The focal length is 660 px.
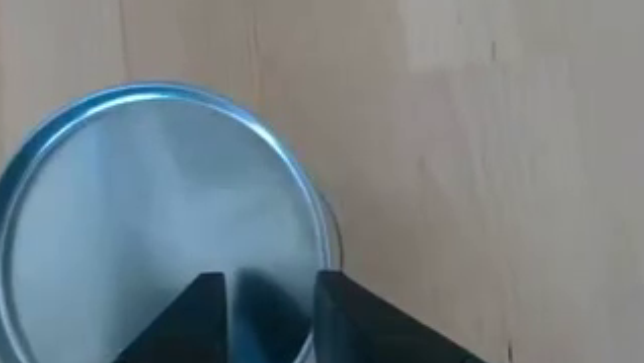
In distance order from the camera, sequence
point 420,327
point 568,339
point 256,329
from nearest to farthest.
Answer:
point 420,327, point 256,329, point 568,339

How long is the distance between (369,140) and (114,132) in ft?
0.331

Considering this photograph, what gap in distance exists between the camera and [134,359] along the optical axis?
0.229 feet

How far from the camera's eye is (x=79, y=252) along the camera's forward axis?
0.408 ft

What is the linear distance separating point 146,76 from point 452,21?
0.100 meters

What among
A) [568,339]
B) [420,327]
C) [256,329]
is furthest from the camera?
[568,339]

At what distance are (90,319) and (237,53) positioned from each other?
0.118 m

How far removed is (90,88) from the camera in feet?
0.721

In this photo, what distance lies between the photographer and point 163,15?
220 mm

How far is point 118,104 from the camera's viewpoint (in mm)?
124

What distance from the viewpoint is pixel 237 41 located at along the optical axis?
21.7 cm

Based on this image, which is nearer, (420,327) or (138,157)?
(420,327)

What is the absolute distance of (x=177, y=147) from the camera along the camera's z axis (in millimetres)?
124

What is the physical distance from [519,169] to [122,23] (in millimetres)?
137

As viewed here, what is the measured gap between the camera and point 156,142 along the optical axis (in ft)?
0.408

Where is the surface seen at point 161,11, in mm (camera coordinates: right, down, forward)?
(-56, -59, 221)

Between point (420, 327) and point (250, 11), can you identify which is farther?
point (250, 11)

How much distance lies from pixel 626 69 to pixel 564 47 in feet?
0.059

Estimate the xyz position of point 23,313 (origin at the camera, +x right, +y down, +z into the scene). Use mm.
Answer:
(-60, 26, 123)

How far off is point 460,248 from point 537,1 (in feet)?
0.256

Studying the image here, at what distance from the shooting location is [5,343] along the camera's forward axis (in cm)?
12.1

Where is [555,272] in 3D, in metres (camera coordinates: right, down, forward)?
(0.066, 0.026, 0.200)

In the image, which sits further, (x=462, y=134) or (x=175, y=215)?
(x=462, y=134)
